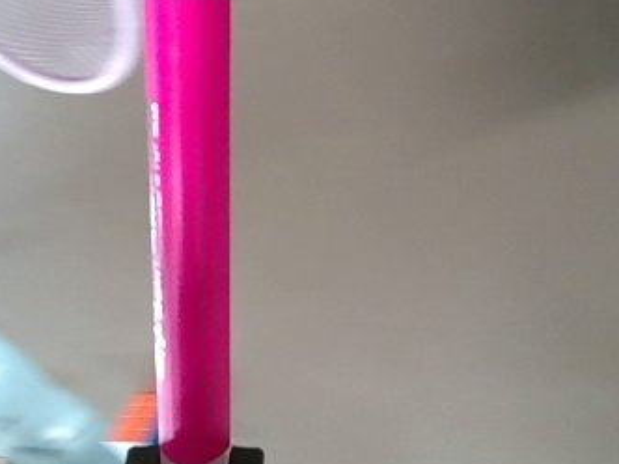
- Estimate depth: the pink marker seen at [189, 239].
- about 13.1 cm
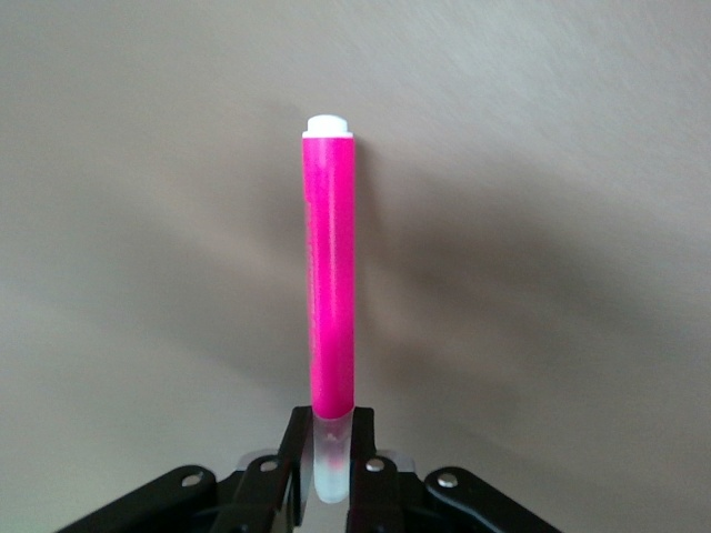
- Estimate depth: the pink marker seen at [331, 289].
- about 13.2 cm
